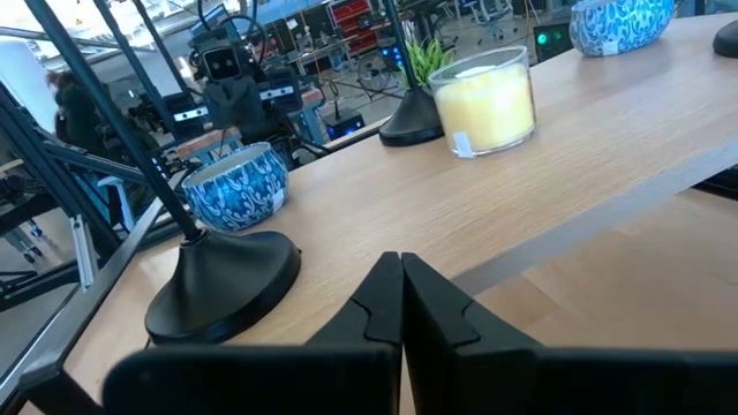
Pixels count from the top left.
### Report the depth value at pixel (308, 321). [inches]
5.1

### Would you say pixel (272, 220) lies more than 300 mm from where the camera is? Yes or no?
No.

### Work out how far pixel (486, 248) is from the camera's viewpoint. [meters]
0.130

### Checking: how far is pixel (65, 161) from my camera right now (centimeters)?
64.1

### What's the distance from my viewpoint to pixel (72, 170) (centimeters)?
65.8

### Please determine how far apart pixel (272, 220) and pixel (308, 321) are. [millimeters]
101

